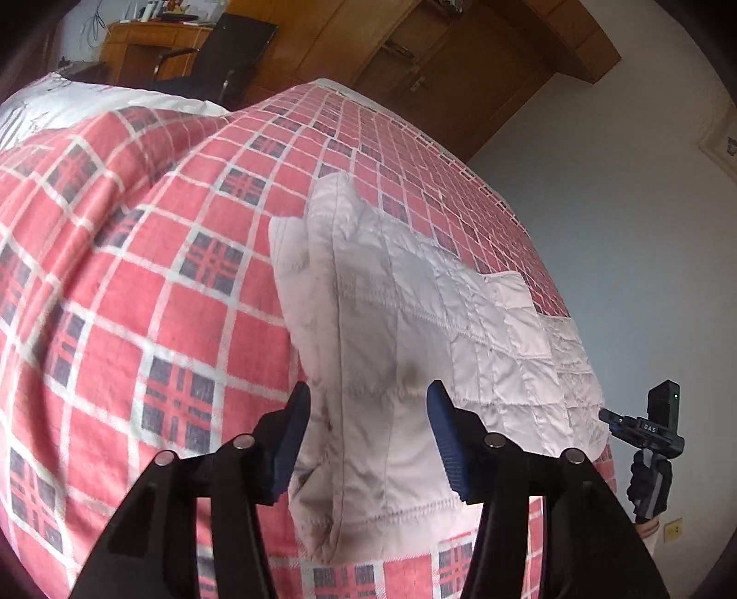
(1) Figure out whether pixel (313, 179) or pixel (257, 238) is nearer the camera.
Solution: Pixel (257, 238) is the nearer one.
(2) Which sits in front relative to the camera, pixel (463, 158) or pixel (515, 184)?
Solution: Pixel (515, 184) sits closer.
(3) quick check: pixel (318, 143) or pixel (490, 193) closer to cam?
Solution: That would be pixel (318, 143).
(4) Find the distance between pixel (435, 407) and the camera. Measure in cm.
Solution: Maybe 10 centimetres.
(5) Pixel (515, 184) is how far from pixel (318, 143) in cm?
Solution: Roughly 187 centimetres.
(6) How far would I have to move to get from pixel (490, 193) to pixel (257, 238) in a straight line in cm?
Solution: roughly 91 centimetres
